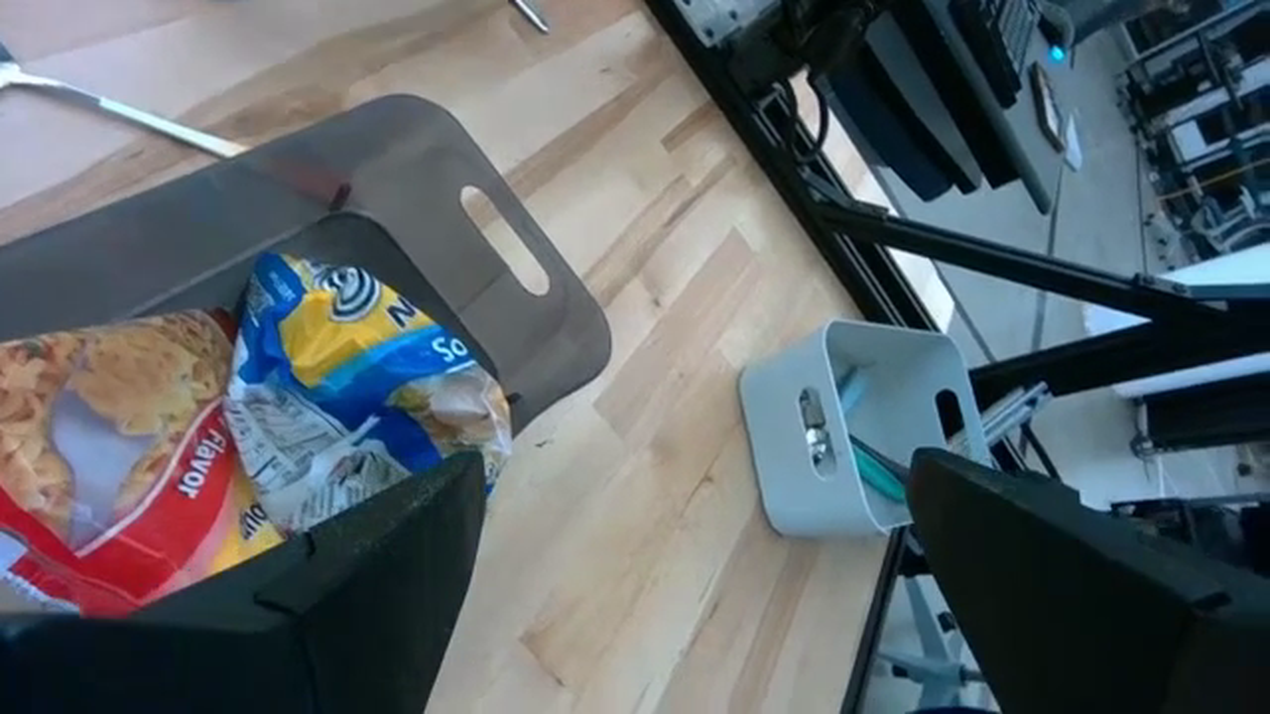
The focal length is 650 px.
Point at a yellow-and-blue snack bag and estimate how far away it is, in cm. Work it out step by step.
Location: (364, 393)
Opposite edges: (226, 405), (466, 350)
Size in the image = sqrt((466 - 226)^2 + (405 - 350)^2) = 246 px
Actual size: about 7.0 cm
Depth = focal length * actual size / size in the image = 650 * 7.0 / 246 = 18.5 cm
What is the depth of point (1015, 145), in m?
0.895
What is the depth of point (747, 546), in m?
0.421
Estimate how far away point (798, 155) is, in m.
0.568
